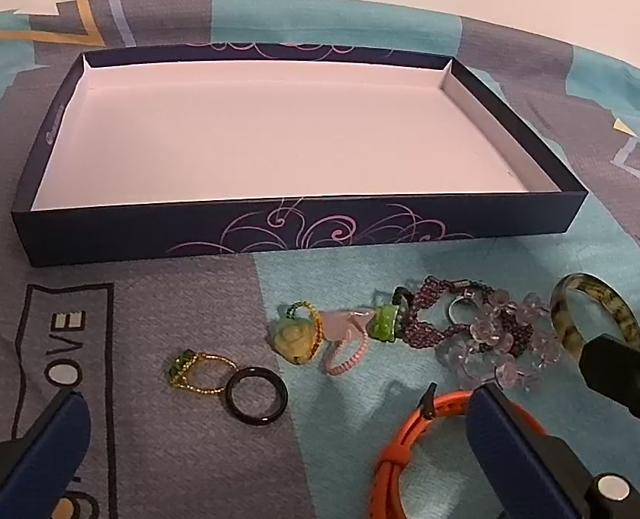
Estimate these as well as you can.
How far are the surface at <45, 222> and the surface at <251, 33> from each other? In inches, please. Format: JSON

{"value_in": 11.7}

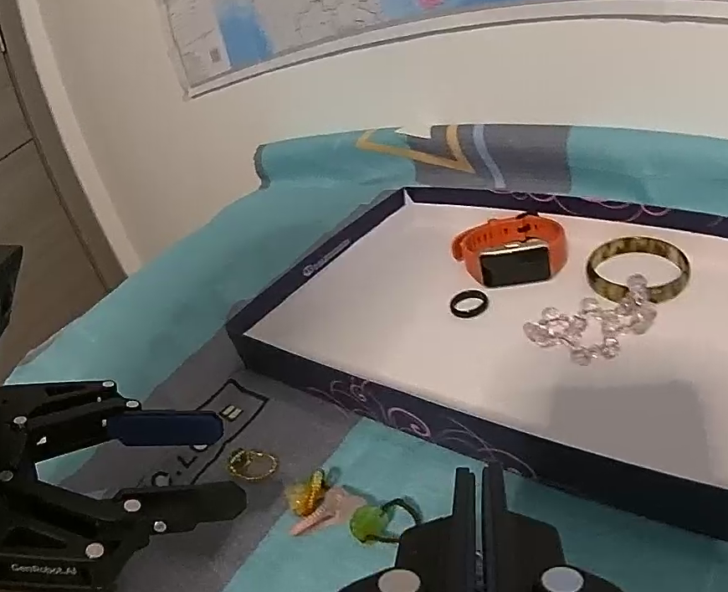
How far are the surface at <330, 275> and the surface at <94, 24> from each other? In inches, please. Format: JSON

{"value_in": 38.1}

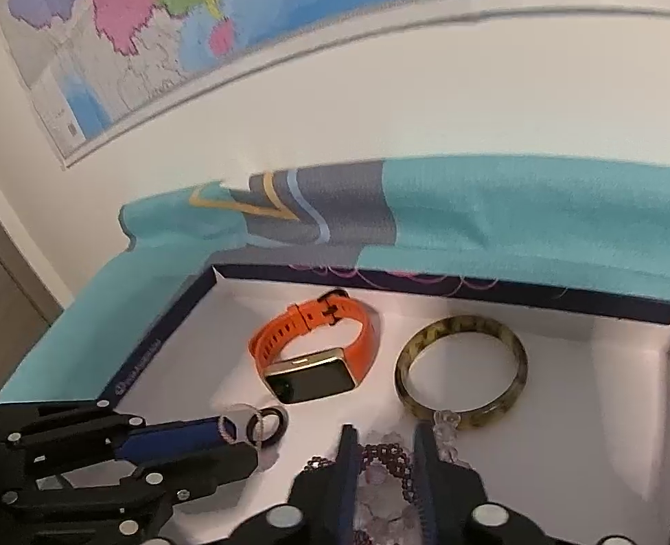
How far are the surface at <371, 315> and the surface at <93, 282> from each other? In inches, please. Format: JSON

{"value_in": 16.7}

